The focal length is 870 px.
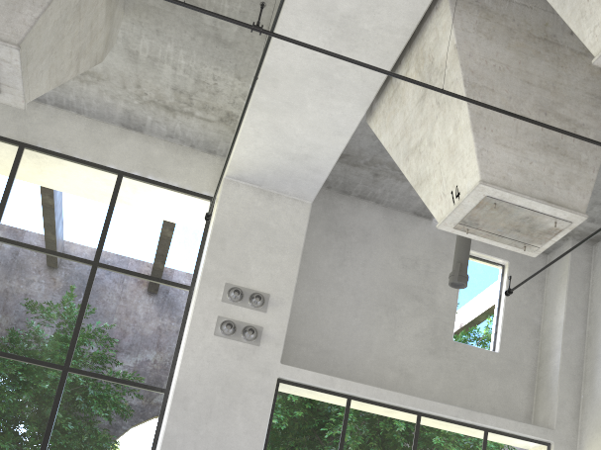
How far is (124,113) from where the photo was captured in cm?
1412

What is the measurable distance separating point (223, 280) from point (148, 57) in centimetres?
325

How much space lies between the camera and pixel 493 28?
9272 millimetres

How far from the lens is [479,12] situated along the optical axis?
30.5ft

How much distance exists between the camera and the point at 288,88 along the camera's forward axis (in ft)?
37.1

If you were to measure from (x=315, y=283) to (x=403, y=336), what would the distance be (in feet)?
5.60

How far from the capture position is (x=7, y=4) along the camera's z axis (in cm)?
825

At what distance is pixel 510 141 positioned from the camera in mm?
8775

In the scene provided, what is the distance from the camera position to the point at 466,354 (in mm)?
14382

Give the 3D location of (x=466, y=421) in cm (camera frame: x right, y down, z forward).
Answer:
(257, 303, 1307)

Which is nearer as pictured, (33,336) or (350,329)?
(350,329)

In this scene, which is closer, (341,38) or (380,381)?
(341,38)

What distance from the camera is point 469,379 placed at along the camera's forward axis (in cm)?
1421

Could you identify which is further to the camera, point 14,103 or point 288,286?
point 288,286

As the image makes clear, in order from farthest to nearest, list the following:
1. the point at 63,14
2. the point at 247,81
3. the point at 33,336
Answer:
the point at 33,336, the point at 247,81, the point at 63,14

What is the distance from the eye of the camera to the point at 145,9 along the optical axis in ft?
38.6

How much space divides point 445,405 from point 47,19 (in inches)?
311

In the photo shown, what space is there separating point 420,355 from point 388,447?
18878 millimetres

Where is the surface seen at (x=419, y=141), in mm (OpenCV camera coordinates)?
(1351, -932, 9999)

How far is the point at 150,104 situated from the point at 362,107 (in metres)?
3.89

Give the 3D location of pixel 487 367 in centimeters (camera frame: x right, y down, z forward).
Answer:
(316, 239, 1438)

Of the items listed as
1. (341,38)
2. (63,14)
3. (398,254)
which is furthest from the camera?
(398,254)

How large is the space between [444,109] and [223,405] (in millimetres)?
5449
